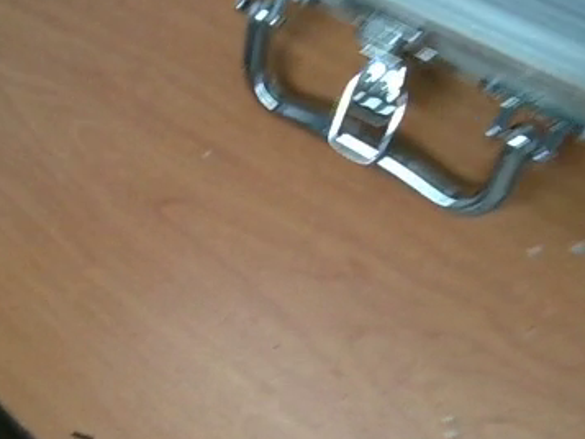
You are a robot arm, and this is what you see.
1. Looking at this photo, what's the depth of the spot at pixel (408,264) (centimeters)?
It's roughly 22.1 centimeters from the lens.
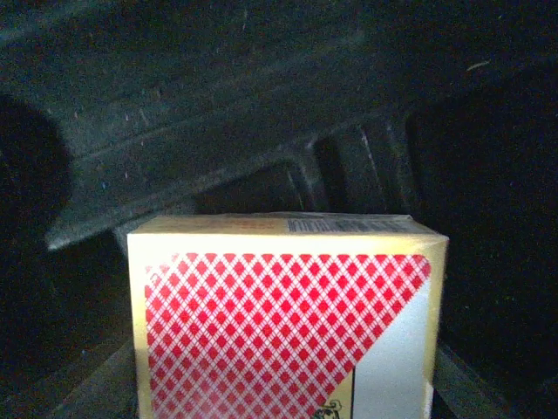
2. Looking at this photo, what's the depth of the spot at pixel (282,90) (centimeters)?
It's roughly 9.5 centimeters from the lens.
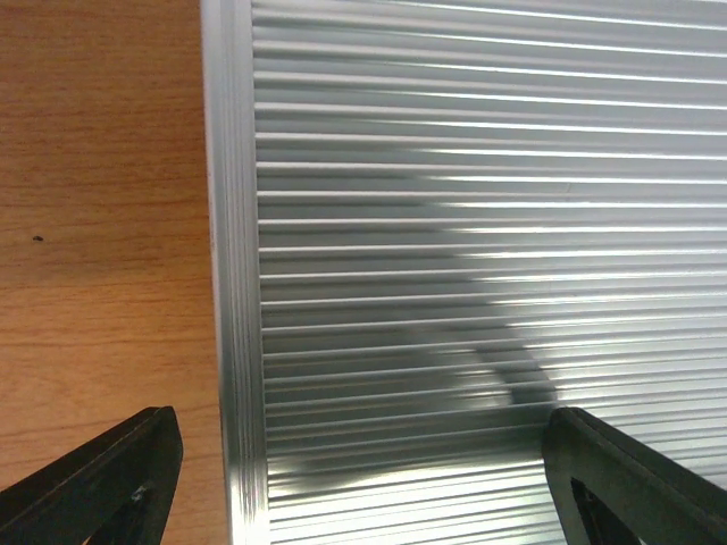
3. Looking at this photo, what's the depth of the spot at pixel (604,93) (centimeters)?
It's roughly 8.8 centimeters from the lens.
